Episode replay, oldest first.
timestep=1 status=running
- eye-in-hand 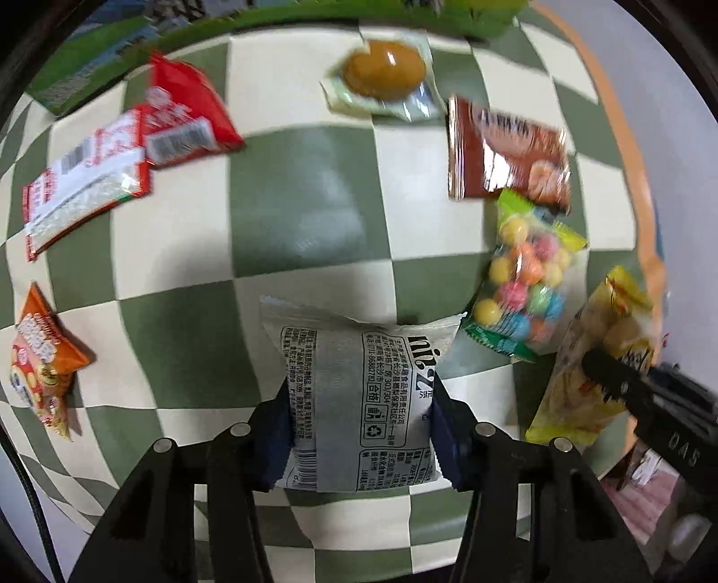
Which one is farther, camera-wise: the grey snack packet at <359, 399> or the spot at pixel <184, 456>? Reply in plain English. The grey snack packet at <359, 399> is further.
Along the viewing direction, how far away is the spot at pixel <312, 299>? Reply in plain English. I'd estimate 14.9 cm.
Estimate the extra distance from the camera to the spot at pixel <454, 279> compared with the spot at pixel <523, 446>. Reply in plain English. Estimated 8.3 cm.
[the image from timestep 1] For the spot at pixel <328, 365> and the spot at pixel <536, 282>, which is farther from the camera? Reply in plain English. The more distant is the spot at pixel <536, 282>.
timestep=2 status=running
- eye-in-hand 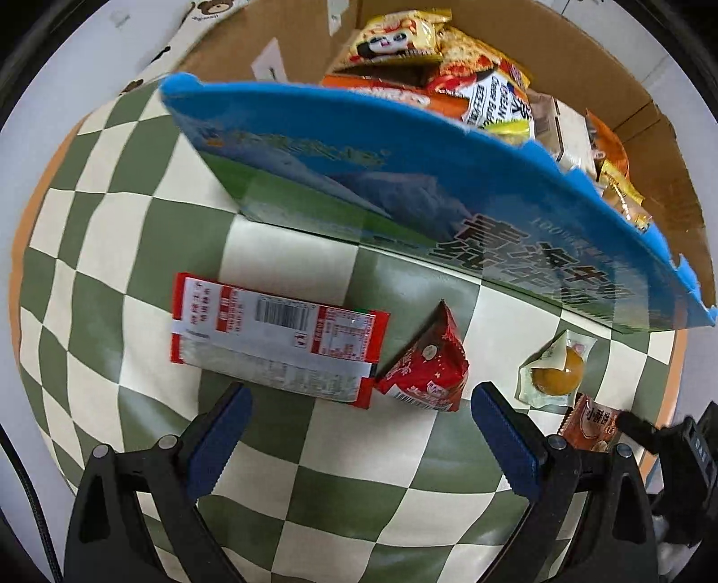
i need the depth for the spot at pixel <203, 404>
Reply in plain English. I'd say 16.7 cm.
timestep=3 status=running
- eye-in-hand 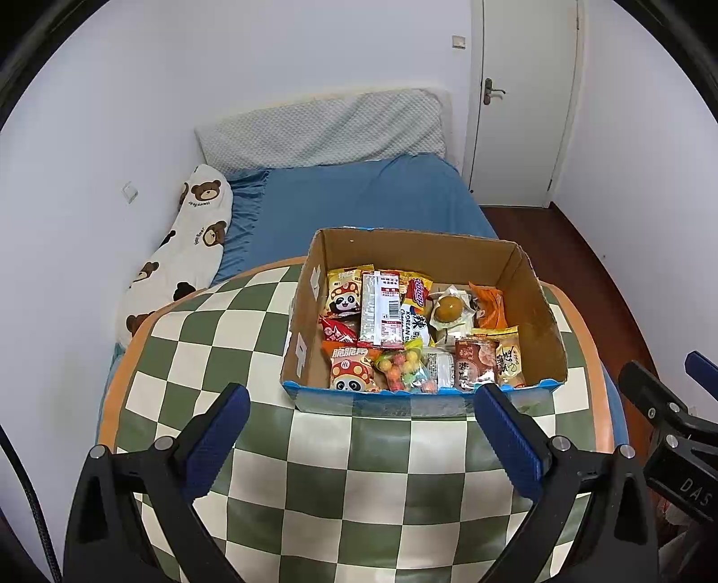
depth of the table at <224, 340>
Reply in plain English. Its depth is about 39.4 cm.
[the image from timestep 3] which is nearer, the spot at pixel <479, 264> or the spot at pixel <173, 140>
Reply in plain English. The spot at pixel <479, 264>.
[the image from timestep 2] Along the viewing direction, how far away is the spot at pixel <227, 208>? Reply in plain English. Its depth is about 16.2 cm.
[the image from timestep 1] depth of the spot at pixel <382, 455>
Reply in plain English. Maybe 9.9 cm.
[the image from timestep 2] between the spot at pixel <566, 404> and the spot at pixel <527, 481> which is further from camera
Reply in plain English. It's the spot at pixel <566, 404>.
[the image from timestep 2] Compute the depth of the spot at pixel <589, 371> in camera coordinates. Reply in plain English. That's 18.5 cm.
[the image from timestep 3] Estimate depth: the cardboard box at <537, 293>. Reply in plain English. Estimated at 34.2 cm.
